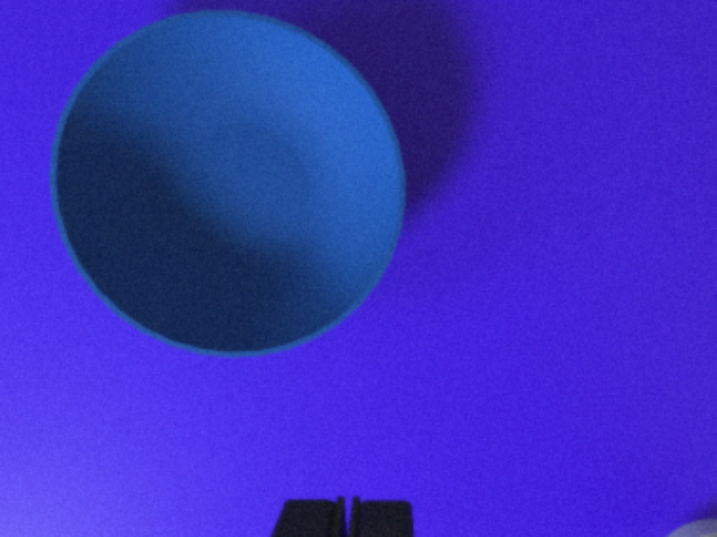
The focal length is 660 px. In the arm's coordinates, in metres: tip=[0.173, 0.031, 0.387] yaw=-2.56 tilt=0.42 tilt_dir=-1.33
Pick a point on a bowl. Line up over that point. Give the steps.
Bowl: pixel (226, 183)
Going straight down, the gripper lands at: (335, 262)
Error right in the picture: about -0.061 m
Error up in the picture: about 0.044 m
Picture right, in the arm's axes = (cos(yaw), sin(yaw)) = (cos(-2.56), sin(-2.56)) = (-0.836, -0.549)
Picture up, in the arm's axes = (-sin(yaw), cos(yaw)) = (0.549, -0.836)
Move = error right * picture right + error up * picture up = -0.061 * (-0.836, -0.549) + 0.044 * (0.549, -0.836) = (0.075, -0.003) m
Target = tip + move = (0.173, 0.031) + (0.075, -0.003) = (0.248, 0.028) m
Length of the move = sqrt(0.075^2 + (-0.003)^2) = 0.075 m
Lined up before moving (within 0.02 m)? 0.075 >= 0.02, so no
